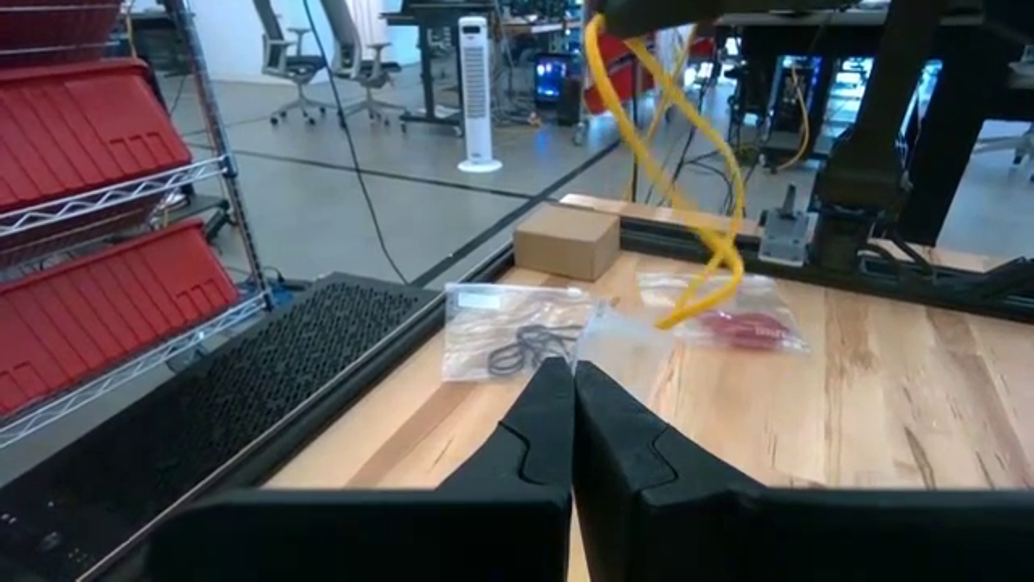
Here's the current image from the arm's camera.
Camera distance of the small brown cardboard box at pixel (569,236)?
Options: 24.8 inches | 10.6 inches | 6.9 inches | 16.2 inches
24.8 inches
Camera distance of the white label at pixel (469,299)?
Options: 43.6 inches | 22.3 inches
22.3 inches
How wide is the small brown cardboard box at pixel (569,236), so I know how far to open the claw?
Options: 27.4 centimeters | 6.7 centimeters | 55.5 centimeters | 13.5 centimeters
13.5 centimeters
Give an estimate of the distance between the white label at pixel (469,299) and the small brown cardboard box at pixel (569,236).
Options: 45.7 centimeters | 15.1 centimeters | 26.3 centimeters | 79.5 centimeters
15.1 centimeters
